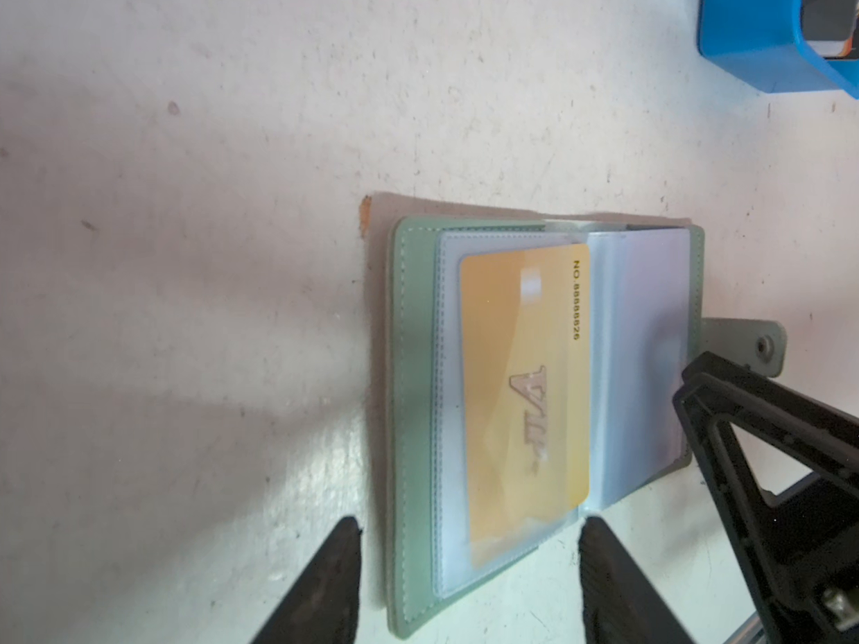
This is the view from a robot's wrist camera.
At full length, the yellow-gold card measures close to 8 centimetres.
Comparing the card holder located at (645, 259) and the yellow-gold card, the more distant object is the card holder.
